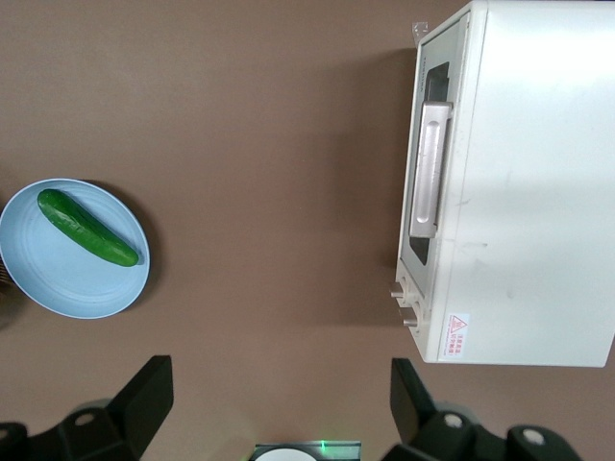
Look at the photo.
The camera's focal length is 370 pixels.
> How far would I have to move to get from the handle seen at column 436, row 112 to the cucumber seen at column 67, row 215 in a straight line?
0.508 meters
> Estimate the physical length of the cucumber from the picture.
0.162 meters
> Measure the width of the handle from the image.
0.023 meters
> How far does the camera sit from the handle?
0.346 meters
